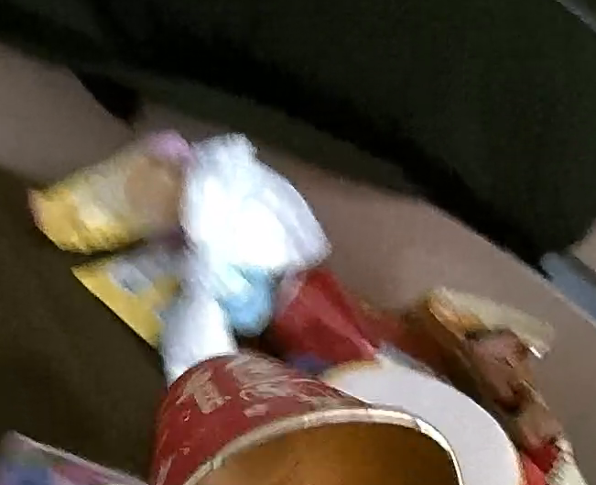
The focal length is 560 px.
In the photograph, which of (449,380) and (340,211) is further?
(340,211)

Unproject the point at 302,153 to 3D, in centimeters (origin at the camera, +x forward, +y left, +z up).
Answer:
(34.0, -0.4, 5.3)

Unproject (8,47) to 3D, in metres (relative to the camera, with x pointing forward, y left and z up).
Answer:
(0.330, 0.183, 0.141)

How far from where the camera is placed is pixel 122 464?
21.0 cm

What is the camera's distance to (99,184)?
0.33 m

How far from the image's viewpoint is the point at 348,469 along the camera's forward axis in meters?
0.15

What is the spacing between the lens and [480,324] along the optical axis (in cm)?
30.6

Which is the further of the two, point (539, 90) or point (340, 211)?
point (340, 211)

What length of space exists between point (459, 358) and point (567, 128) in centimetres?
15.4

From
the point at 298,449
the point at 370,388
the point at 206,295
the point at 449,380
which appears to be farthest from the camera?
the point at 449,380

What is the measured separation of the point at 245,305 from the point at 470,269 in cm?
16.6

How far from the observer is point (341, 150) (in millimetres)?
338

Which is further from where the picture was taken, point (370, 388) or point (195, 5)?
point (195, 5)

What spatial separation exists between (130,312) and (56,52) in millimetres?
171

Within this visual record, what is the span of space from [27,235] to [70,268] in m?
0.04

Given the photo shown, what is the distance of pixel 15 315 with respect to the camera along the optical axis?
25.0 centimetres

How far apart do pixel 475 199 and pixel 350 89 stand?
0.333ft

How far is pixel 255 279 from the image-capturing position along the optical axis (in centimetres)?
30.3

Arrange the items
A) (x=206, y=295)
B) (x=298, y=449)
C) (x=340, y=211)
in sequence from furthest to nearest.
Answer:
(x=340, y=211) → (x=206, y=295) → (x=298, y=449)

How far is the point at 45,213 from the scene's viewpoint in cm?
31.3

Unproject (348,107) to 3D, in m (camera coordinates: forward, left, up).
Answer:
(0.320, -0.032, 0.077)

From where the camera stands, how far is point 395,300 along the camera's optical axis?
38.7 centimetres

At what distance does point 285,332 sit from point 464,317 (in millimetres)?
104
